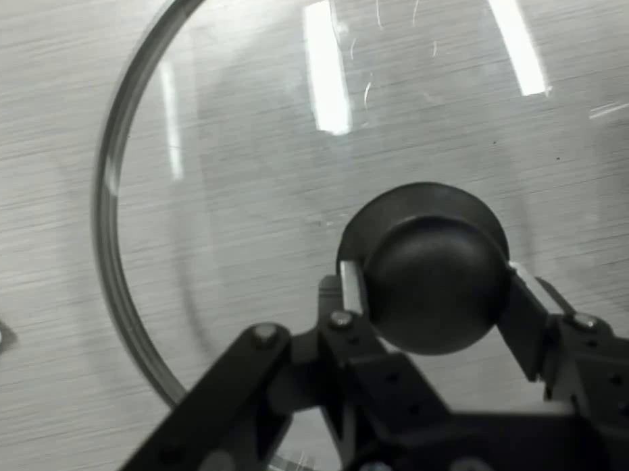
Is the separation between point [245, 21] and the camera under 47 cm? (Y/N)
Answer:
Y
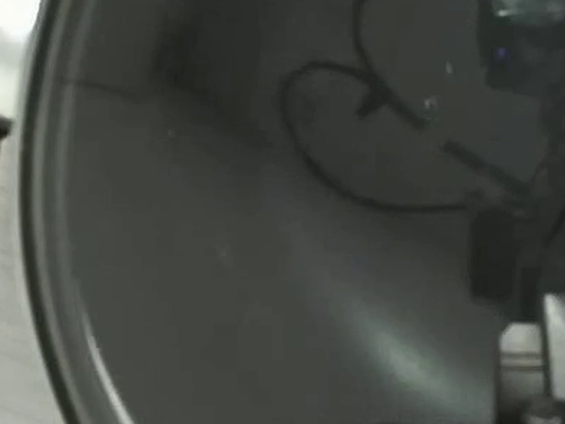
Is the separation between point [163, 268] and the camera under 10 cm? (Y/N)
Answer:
N
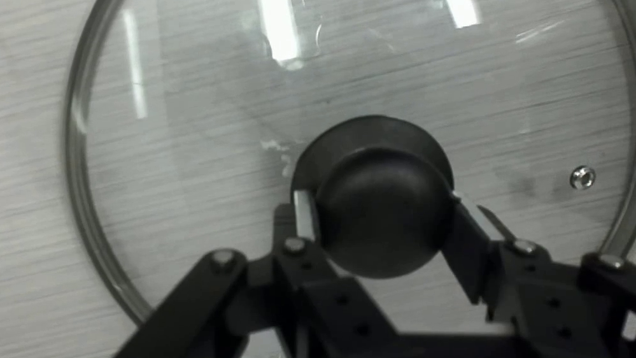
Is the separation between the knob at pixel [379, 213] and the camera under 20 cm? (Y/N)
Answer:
Y
